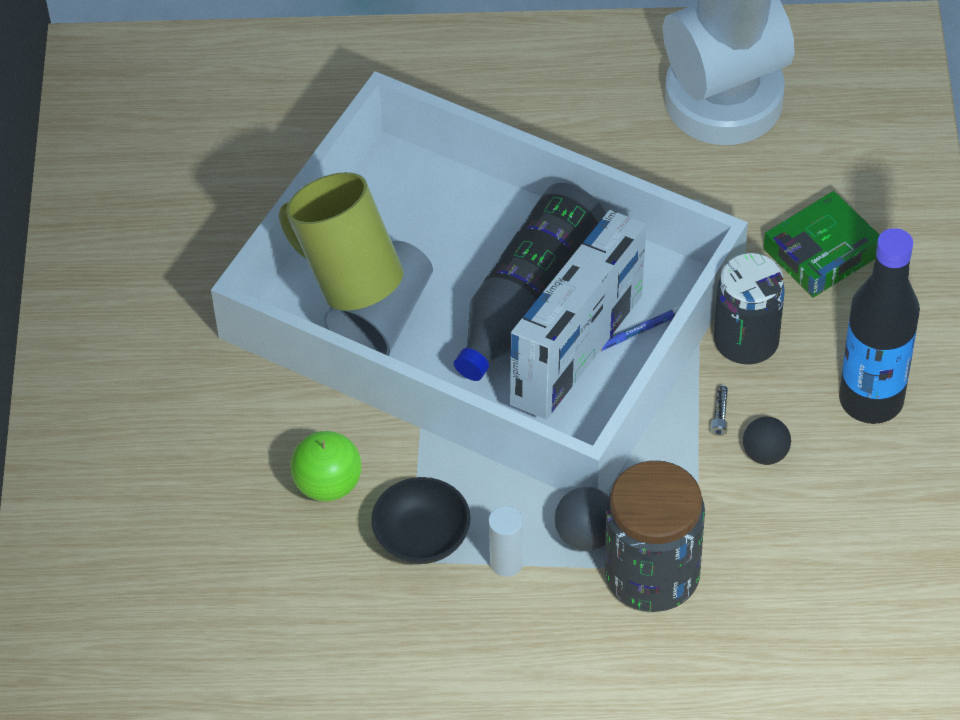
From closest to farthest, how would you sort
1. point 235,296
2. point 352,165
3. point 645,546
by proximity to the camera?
point 645,546
point 235,296
point 352,165

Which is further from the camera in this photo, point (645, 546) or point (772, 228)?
point (772, 228)

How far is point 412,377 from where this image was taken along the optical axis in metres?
2.567

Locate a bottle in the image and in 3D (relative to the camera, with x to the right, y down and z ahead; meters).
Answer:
(881, 335), at (0.351, -0.021, 2.507)

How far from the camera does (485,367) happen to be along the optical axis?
261.3cm

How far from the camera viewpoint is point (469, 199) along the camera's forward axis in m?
2.777

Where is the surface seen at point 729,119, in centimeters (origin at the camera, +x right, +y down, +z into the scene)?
(24.2, -23.4, 278.6)

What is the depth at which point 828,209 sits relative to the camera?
2.729 metres

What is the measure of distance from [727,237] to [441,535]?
0.389 meters

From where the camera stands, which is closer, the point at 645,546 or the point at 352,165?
the point at 645,546

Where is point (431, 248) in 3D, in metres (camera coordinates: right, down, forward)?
(-0.046, -0.107, 2.743)

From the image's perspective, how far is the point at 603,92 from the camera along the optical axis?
285.6 cm

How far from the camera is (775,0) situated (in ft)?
8.992

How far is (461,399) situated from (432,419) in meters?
0.061

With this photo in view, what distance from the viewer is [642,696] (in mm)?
2459

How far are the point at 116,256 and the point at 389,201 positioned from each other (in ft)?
0.879

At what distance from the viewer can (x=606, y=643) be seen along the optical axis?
2.490 meters

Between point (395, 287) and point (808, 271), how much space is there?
0.392m

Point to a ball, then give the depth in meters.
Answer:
(582, 518), 2.503 meters
